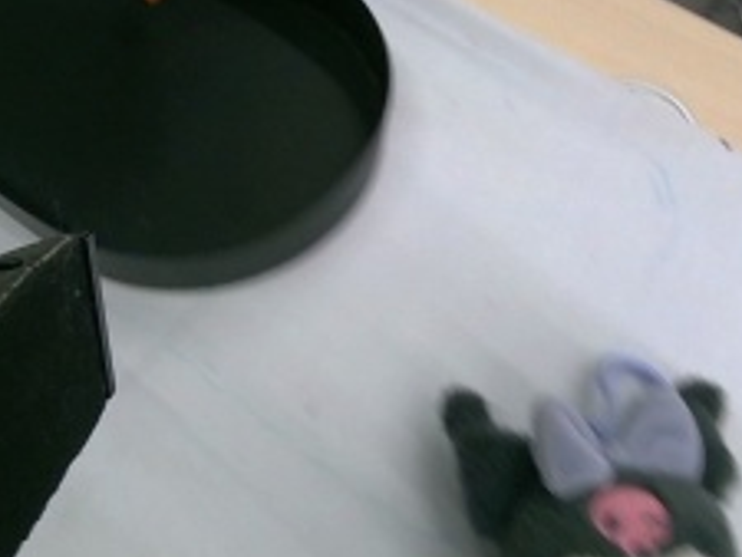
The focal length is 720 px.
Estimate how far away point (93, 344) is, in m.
0.090
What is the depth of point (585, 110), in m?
0.307
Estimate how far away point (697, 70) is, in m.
0.345
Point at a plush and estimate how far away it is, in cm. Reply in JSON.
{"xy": [615, 515], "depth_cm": 18.4}
